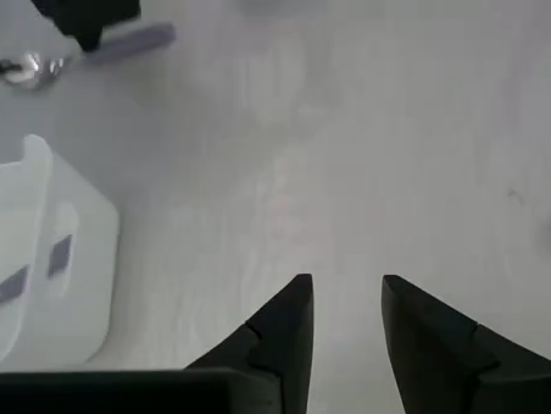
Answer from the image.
How deep is the lavender handle at pixel column 154, row 37 relative to the fingertips, in the gripper's pointing direction? I need it in centimeters. Answer: 30.0 centimetres.
Along the approach vector, what's the offset from the TCP to the silver spoon at pixel column 29, row 72? I need it in centimeters. Answer: 30.1 centimetres.
For a straight-on approach to the silver spoon at pixel column 29, row 72, what lateral and vertical repositioning does the gripper need first? I need it in centimeters. Answer: Left 27.9 centimetres, then up 6.4 centimetres.
What side-to-side motion aligns the claw with the lavender handle at pixel column 154, row 37? I need it in centimeters. Answer: Left 15.5 centimetres.
